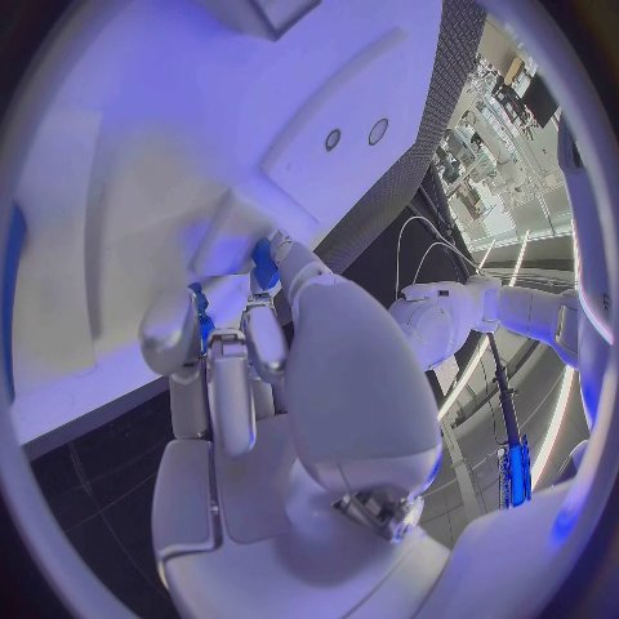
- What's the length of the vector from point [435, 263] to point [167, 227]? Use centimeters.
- approx 75.7 centimeters
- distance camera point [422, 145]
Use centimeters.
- 18.7 centimeters.
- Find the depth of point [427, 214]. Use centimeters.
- I'd say 55.4 centimeters.
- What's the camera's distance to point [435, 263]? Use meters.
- Somewhere near 0.552 meters.
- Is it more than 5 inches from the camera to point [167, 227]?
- No
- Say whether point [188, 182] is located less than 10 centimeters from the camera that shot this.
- Yes
